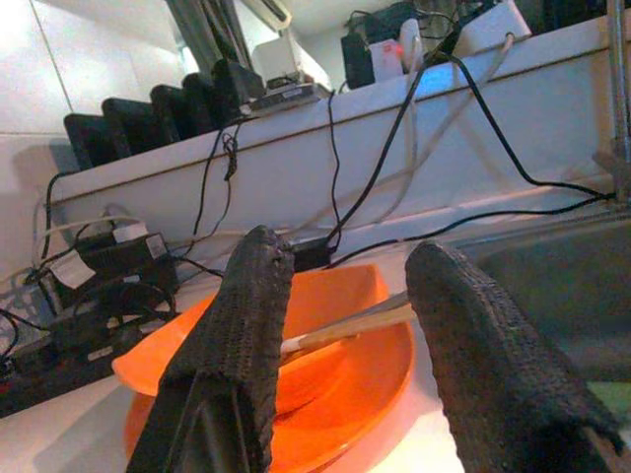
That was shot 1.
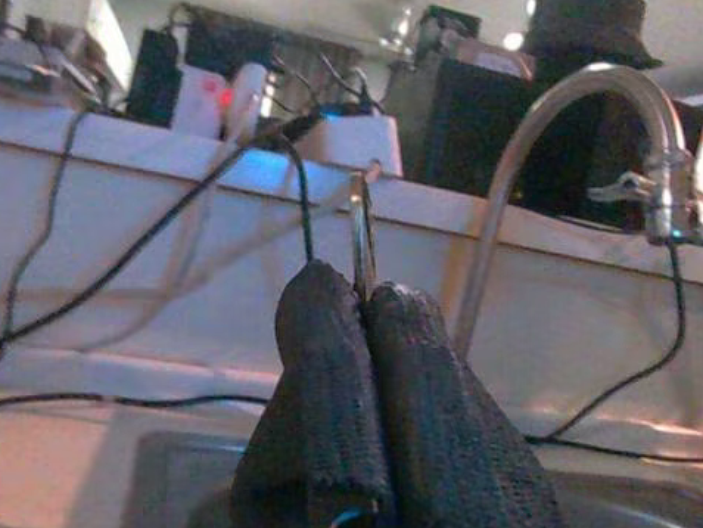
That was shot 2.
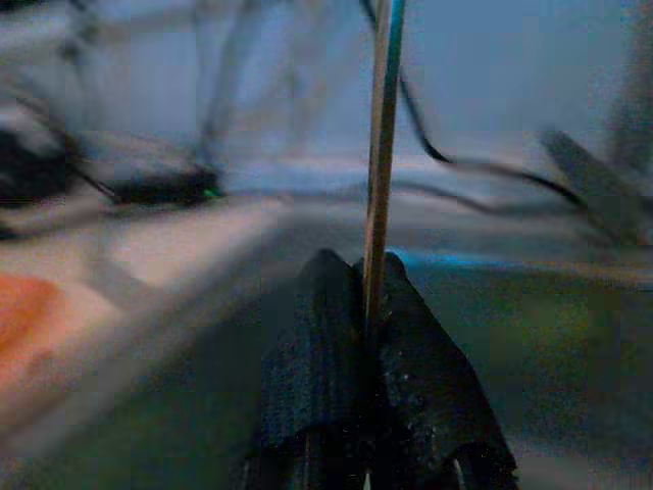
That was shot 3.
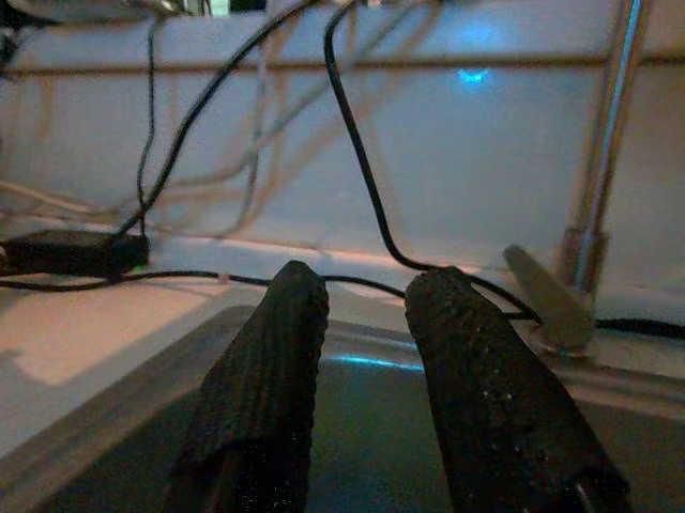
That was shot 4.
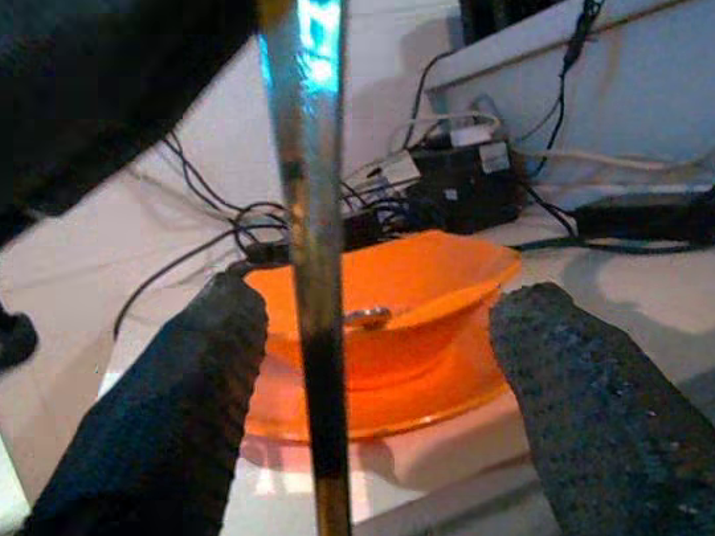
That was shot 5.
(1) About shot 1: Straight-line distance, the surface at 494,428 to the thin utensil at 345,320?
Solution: Roughly 179 mm in a straight line.
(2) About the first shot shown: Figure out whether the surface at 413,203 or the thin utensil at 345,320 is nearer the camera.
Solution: Going with the thin utensil at 345,320.
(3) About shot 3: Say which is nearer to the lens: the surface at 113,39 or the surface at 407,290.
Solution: I'd say the surface at 407,290.
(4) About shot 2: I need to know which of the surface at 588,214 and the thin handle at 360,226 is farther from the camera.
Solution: It's the surface at 588,214.
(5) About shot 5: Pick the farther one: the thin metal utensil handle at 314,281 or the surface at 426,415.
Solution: I'd go with the surface at 426,415.
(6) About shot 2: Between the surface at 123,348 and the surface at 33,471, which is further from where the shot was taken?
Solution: The surface at 123,348, by depth.
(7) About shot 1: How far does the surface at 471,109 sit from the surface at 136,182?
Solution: I'd say 549 mm.
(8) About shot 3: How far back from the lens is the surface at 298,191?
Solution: Depth: 444 mm.
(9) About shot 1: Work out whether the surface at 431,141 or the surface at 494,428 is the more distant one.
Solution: The surface at 431,141.
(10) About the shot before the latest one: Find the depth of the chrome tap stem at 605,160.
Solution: That's 255 mm.
